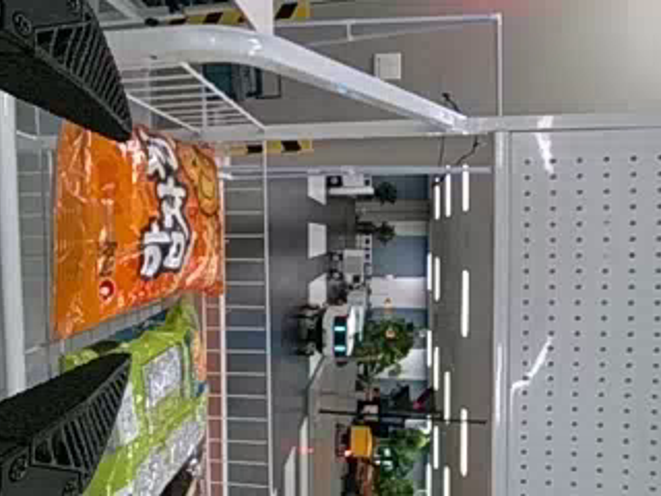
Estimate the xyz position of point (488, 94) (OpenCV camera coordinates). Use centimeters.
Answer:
(70.1, -68.7, 202.5)

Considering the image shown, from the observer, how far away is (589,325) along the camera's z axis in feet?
1.560

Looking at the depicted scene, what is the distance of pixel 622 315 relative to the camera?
473 millimetres

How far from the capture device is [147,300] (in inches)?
13.85

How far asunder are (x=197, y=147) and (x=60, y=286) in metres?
0.207

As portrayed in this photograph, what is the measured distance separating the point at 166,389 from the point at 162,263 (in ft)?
0.351

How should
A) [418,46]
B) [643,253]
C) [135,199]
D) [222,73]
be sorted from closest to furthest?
[135,199] → [643,253] → [222,73] → [418,46]

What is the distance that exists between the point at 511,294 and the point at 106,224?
0.392 meters

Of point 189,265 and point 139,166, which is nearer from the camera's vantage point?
point 139,166

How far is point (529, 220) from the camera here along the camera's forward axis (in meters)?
0.475

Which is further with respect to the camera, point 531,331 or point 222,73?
point 222,73

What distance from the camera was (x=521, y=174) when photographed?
0.474 metres

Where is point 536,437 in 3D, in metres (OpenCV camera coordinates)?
(0.216, 0.200, 0.483)

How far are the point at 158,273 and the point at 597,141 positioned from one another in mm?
444

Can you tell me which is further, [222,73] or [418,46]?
[418,46]

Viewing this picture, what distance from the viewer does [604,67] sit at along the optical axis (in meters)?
1.939

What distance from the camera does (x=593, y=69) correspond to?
1945 millimetres

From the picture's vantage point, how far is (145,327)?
0.403 m

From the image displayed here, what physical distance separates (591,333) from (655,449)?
0.451 feet

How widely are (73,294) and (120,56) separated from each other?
151 millimetres

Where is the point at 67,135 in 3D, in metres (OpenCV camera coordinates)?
(-0.172, -0.074, 0.281)

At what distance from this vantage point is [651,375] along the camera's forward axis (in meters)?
0.475

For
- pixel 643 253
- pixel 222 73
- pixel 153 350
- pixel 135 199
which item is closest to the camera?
pixel 135 199
